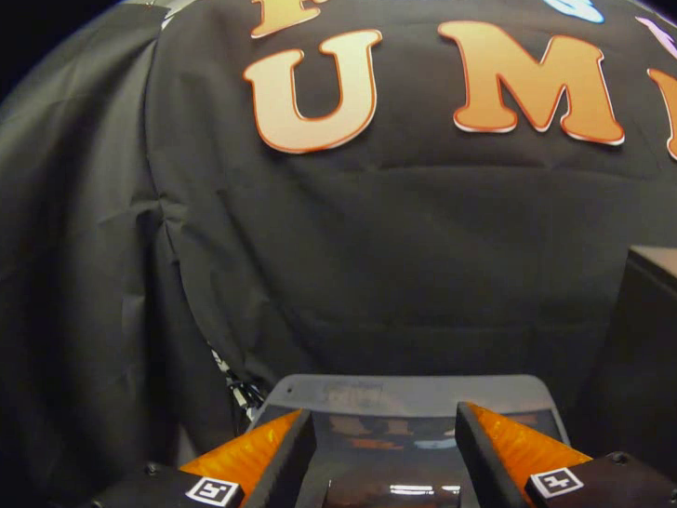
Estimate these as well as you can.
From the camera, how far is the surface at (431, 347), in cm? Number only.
68.2
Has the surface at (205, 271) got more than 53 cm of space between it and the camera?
yes
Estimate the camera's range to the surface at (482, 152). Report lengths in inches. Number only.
19.9
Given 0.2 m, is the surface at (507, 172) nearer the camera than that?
no
